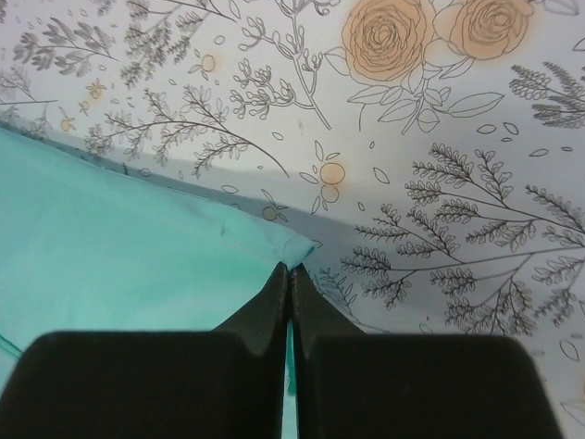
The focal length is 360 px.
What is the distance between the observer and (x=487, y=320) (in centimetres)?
16.0

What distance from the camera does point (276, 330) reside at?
0.266 ft

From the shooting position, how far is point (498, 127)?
0.478ft

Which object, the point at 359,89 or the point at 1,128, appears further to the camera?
the point at 1,128

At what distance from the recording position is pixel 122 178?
244 millimetres

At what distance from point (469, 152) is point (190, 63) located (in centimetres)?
15.5

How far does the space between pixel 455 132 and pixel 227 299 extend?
0.500 feet

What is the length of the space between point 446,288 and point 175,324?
0.17 meters

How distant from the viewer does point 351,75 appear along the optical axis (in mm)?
168

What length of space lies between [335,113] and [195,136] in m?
0.09

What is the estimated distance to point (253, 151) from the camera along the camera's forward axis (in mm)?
198

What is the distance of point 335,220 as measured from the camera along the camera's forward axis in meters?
0.18

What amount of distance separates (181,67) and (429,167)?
0.486 feet

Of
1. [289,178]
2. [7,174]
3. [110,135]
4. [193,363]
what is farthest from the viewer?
[7,174]

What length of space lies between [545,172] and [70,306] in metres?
0.32

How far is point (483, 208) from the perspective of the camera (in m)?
0.15

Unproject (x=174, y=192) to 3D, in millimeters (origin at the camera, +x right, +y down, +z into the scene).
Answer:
(-74, -17, 227)

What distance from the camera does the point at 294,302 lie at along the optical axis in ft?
0.33

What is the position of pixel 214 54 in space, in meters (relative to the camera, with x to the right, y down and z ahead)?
(-0.043, -0.090, 0.198)

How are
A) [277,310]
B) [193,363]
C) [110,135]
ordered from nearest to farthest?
[193,363]
[277,310]
[110,135]

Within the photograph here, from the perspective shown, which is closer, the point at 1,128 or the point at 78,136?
the point at 78,136

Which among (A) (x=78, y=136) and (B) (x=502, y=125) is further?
(A) (x=78, y=136)

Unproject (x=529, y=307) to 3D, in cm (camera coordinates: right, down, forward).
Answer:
(10.0, 3.7, 15.1)
